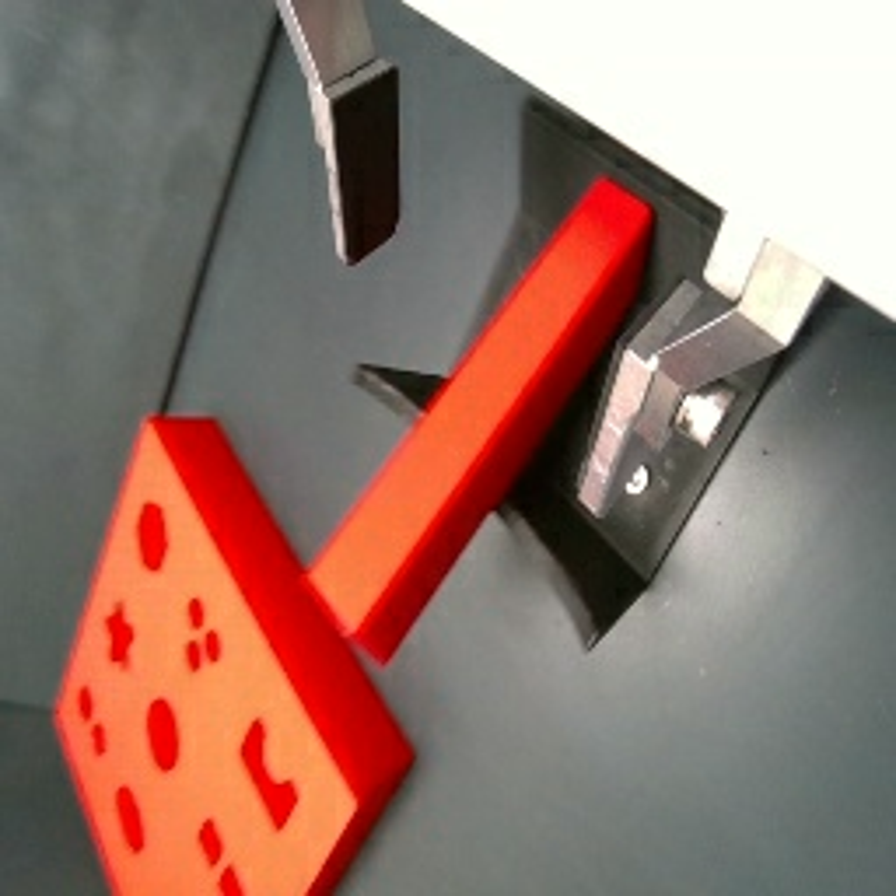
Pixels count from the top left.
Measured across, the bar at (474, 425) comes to 3.9 centimetres.
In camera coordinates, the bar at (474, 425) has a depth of 17.6 centimetres.
